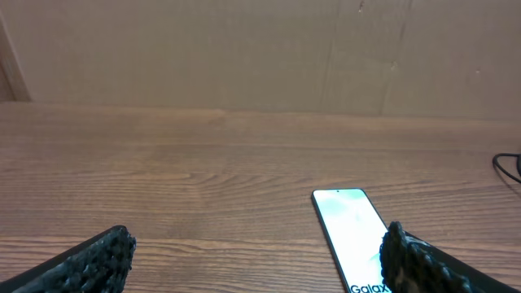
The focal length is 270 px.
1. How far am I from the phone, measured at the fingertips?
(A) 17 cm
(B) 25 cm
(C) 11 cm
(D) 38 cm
B
